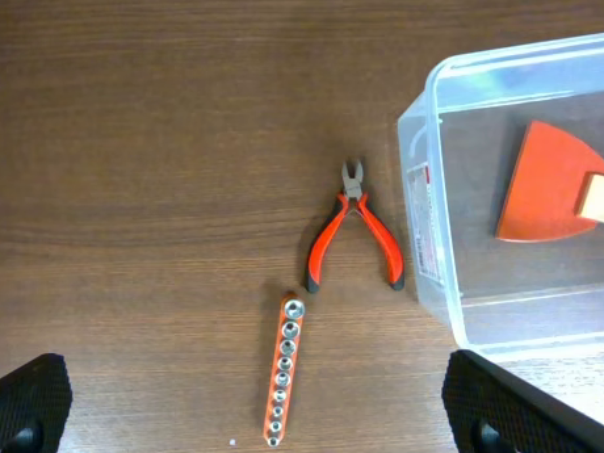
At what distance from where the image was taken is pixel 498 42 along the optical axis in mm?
371

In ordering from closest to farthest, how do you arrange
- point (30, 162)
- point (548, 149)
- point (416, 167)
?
point (416, 167), point (30, 162), point (548, 149)

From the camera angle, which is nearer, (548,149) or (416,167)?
(416,167)

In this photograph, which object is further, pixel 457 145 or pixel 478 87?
pixel 457 145

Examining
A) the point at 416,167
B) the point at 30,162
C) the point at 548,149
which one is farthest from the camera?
the point at 548,149

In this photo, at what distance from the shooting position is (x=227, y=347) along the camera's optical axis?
1.159 ft

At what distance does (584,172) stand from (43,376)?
0.41 m

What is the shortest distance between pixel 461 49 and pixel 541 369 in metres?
0.28

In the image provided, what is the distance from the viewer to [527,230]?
0.37m

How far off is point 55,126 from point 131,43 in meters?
0.10

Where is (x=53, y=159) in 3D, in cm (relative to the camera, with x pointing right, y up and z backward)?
(-21.1, 5.7, -34.0)

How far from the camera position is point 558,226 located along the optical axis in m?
0.37

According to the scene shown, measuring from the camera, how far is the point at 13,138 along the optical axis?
33.8 cm

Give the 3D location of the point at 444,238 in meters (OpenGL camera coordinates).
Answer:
(0.086, -0.007, -0.268)

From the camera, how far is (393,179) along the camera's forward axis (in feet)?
1.19

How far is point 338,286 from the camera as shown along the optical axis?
360mm

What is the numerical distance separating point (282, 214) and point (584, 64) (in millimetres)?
235

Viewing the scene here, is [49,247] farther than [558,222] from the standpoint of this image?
No

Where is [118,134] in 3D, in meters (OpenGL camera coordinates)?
(-0.154, 0.077, -0.345)

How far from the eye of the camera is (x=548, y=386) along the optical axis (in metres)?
0.38

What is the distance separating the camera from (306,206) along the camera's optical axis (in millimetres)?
358

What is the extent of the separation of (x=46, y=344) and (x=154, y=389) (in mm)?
99

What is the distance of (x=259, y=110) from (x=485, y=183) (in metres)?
0.20
